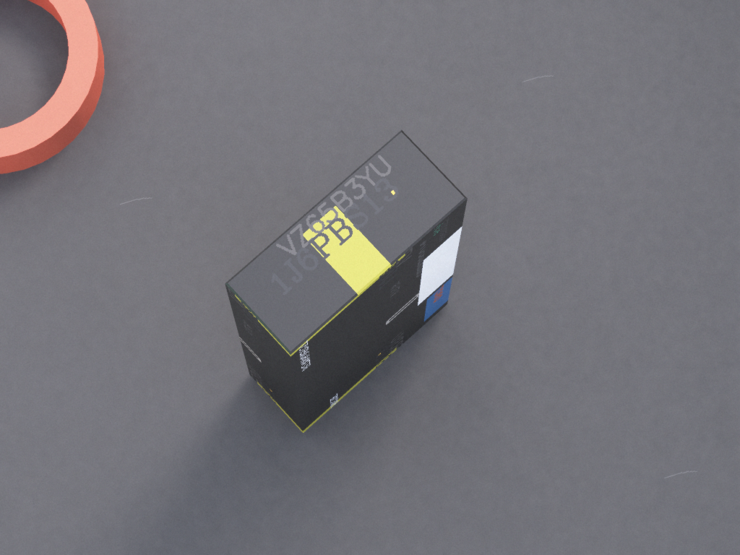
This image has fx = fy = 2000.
[request] Depth estimate for the box near (349,280), please.
[A] 74.4 centimetres [B] 154.5 centimetres
[reply] A
[request] Of the spot at (243,334) and the spot at (2,94), is the latter farther from the camera?
[A] Yes [B] No
[reply] A
[request] Please verify whether the lens is less than 60 centimetres from the spot at (402,322).
[A] Yes [B] No
[reply] B
[request] How far are the box near (349,280) and the spot at (243,334) from each other?
[A] 8.7 centimetres [B] 4.5 centimetres
[reply] A
[request] Note to self: check how much farther the spot at (81,99) is from the camera than the spot at (245,327).
[A] 4.1 centimetres [B] 7.3 centimetres [C] 22.8 centimetres [D] 12.9 centimetres
[reply] D
[request] What depth would a depth sensor at the camera report for the spot at (298,282)?
[A] 42.8 centimetres [B] 74.4 centimetres [C] 24.6 centimetres [D] 14.2 centimetres
[reply] B
